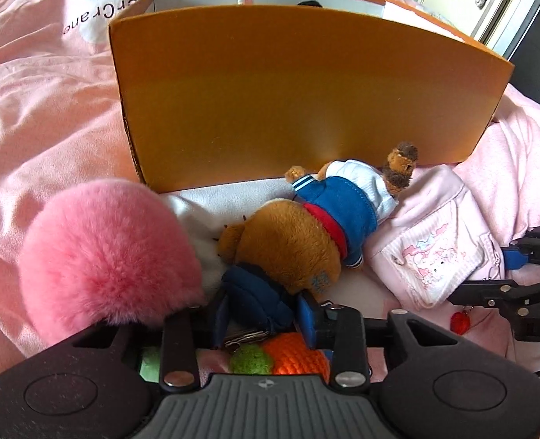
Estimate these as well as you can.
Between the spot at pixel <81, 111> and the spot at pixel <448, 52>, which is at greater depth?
Looks like the spot at pixel <81, 111>.
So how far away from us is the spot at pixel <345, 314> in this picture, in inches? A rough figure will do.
Depth: 4 in.
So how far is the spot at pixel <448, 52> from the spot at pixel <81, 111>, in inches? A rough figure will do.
Straight line: 11 in.
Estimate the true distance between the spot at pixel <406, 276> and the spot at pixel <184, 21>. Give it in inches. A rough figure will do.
That's roughly 8 in.
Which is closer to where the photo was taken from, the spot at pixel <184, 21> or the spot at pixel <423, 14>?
Closer: the spot at pixel <184, 21>
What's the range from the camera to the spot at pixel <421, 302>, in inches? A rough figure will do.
Its depth is about 7 in.
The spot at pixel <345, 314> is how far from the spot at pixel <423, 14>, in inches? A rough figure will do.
Approximately 14 in.
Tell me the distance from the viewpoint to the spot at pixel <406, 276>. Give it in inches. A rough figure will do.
I'd estimate 7 in.
